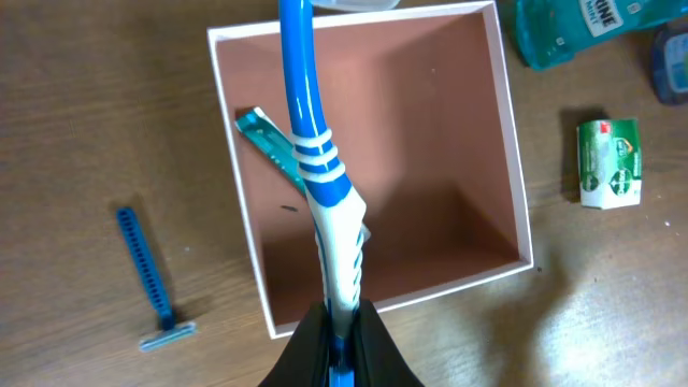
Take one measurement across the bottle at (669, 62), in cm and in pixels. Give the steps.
True span: about 8.0 cm
Edge pixels: (669, 27), (669, 103)
Span in pixels = 103 - 27 = 76 px
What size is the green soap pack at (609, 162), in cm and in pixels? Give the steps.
True span: about 8.6 cm
Edge pixels: (608, 120), (611, 208)
Span in pixels = sqrt((611 - 608)^2 + (208 - 120)^2) = 88 px
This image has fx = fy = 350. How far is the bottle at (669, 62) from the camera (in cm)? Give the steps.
Distance = focal length * true span / span in pixels = 350 * 8.0 / 76 = 36.8 cm
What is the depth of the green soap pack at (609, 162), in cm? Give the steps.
Distance = focal length * true span / span in pixels = 350 * 8.6 / 88 = 34.2 cm
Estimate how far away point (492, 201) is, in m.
0.283
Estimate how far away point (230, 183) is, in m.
0.296
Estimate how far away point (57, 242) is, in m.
0.271
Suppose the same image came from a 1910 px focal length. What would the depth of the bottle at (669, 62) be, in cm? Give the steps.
Distance = focal length * true span / span in pixels = 1910 * 8.0 / 76 = 201.1 cm
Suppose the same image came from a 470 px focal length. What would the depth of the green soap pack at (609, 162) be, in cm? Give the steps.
Distance = focal length * true span / span in pixels = 470 * 8.6 / 88 = 45.9 cm
